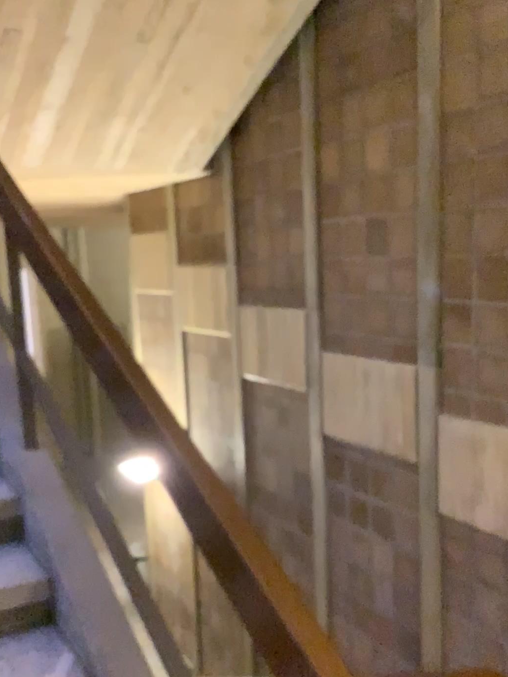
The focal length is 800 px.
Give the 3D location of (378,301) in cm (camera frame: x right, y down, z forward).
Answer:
(77, -23, 493)

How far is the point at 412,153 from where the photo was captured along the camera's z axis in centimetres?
453

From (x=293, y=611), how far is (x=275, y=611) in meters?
0.03

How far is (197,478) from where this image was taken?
1.45 m

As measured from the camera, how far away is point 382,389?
16.2 feet

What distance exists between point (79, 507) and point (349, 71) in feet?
12.1

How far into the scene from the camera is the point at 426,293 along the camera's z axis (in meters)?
4.56

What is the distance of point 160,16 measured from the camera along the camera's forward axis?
15.8 feet

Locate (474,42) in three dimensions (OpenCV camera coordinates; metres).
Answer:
(1.12, -1.50, 4.08)

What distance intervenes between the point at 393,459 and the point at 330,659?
12.9 ft

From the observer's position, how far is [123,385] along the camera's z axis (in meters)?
1.69

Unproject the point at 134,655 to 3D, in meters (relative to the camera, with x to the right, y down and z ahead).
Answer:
(-0.29, 0.77, 1.93)

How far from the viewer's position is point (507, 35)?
3886mm

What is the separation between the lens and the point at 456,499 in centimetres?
446

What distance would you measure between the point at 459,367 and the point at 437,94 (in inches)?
58.4

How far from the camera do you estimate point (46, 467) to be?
249 cm

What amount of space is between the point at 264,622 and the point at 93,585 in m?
0.99
